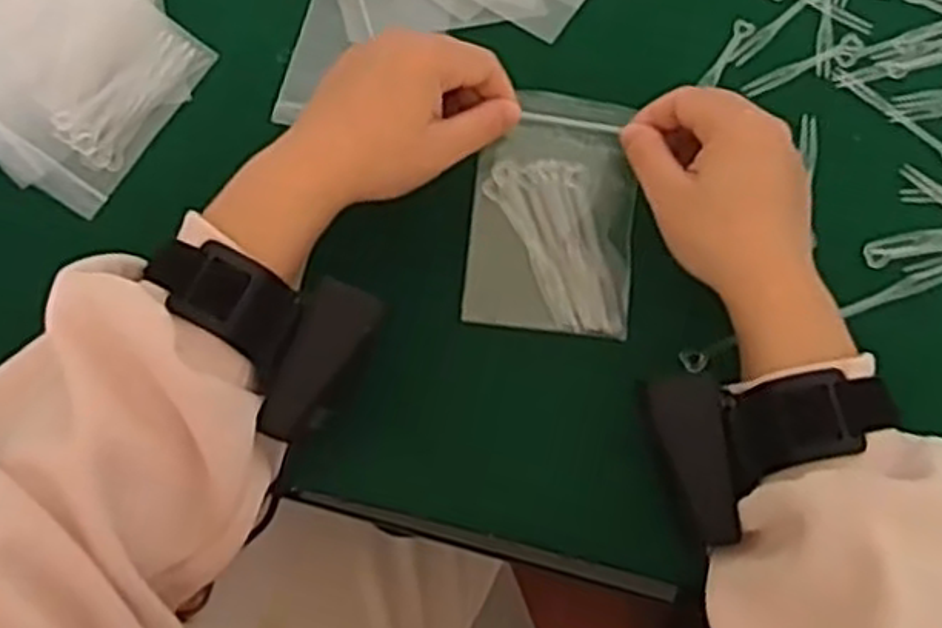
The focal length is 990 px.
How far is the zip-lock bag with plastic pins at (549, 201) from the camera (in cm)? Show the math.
Edge pixels: (549, 93), (549, 332)
Real span ≈ 11.9 cm
Span in the image = 332 - 93 = 239 px
Distance from the camera = focal length × real span / span in the image = 990 × 11.9 / 239 = 49.3 cm
